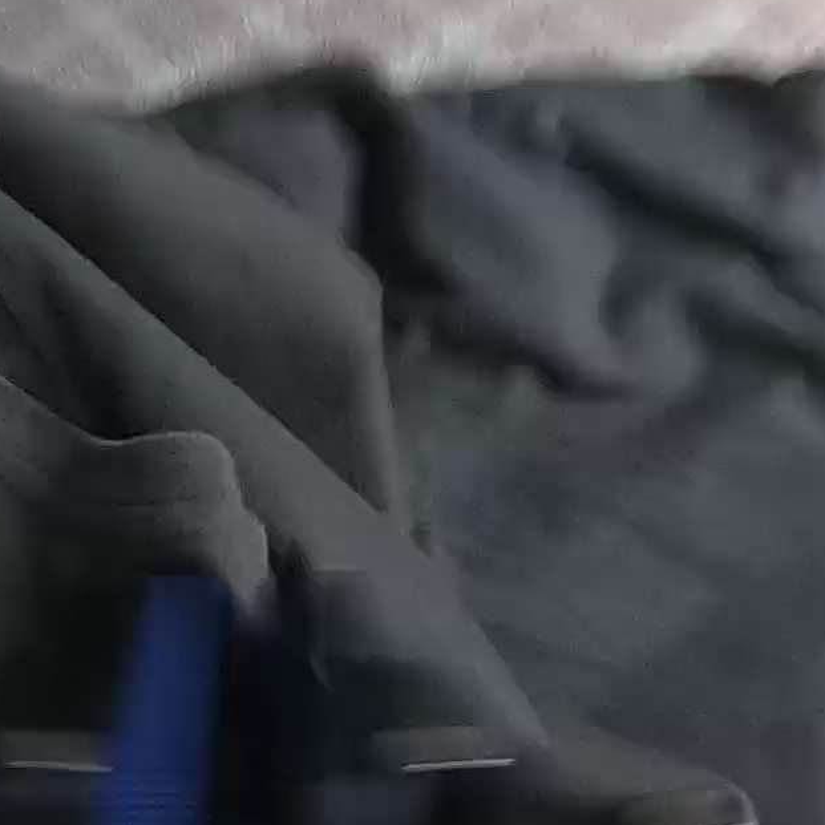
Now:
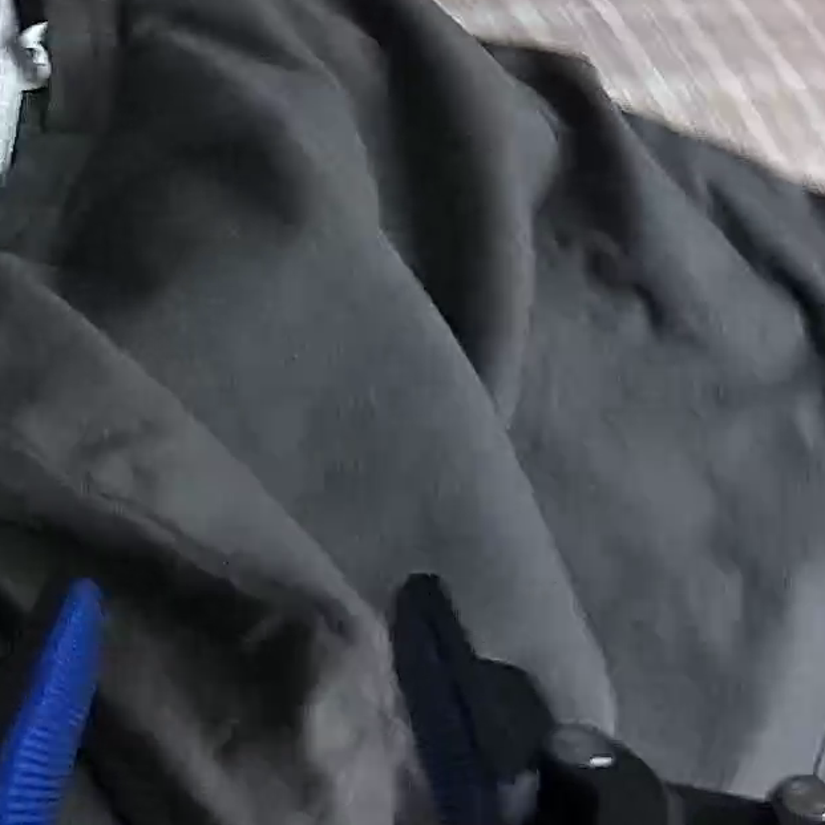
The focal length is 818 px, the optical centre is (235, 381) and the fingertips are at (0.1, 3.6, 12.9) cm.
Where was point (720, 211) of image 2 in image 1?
[588, 167]
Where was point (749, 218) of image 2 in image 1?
[629, 159]
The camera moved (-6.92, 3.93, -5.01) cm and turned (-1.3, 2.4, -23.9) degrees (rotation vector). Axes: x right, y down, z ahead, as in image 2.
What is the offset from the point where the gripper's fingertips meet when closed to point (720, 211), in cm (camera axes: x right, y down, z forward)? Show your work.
Match in image 1: (588, 167)
Lens distortion: too large to triangulate
Depth by eye ≈ 23.6 cm
Right of the camera ≈ 16.3 cm
Down from the camera ≈ -5.7 cm
From the fingertips = (right, down, depth) - fingertips = (16.3, -5.7, 23.6) - (0.1, 3.6, 12.9) = (16.2, -9.3, 10.7) cm
Is that point where the fingertips would close? no
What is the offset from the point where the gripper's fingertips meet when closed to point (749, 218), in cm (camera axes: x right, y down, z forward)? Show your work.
Match in image 1: (629, 159)
Lens distortion: too large to triangulate
Depth by eye ≈ 23.3 cm
Right of the camera ≈ 17.4 cm
Down from the camera ≈ -5.5 cm
From the fingertips = (right, down, depth) - fingertips = (17.4, -5.5, 23.3) - (0.1, 3.6, 12.9) = (17.3, -9.1, 10.4) cm
Is that point where the fingertips would close? no
